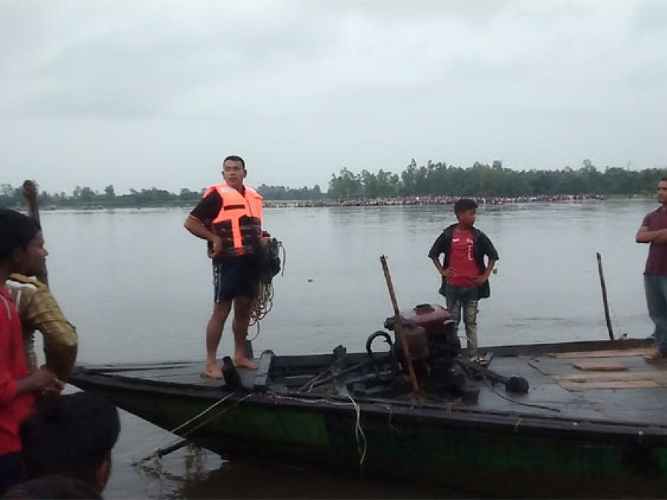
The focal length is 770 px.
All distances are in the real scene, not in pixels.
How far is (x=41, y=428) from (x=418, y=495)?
13.0ft

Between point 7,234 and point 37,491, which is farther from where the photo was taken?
point 7,234

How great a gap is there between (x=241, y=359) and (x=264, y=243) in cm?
103

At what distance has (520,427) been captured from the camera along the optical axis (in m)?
4.81

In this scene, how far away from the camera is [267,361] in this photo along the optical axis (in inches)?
243

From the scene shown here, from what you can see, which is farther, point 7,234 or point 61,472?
point 7,234

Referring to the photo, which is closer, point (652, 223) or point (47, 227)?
point (652, 223)

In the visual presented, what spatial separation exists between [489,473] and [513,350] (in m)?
1.91

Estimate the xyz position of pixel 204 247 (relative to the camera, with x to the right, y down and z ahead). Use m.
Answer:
(-6.03, -0.14, 35.93)

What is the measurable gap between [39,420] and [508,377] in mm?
4414

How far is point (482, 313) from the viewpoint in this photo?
15.6 meters

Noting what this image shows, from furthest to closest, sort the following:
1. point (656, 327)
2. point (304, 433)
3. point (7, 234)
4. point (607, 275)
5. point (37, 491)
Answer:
point (607, 275) → point (656, 327) → point (304, 433) → point (7, 234) → point (37, 491)

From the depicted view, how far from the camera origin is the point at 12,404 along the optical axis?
284cm

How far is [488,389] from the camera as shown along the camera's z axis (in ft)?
18.8

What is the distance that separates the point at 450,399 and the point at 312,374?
1418 millimetres

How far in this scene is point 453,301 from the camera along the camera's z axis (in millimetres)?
6963

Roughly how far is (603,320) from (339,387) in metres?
10.2

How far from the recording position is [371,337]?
5.70 m

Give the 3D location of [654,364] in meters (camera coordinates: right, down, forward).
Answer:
(2.62, 0.94, 6.26)

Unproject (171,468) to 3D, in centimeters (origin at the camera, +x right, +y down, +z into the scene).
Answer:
(-150, 202, 713)

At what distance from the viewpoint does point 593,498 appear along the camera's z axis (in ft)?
16.4

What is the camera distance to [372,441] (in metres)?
5.31

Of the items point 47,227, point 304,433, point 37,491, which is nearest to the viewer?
point 37,491
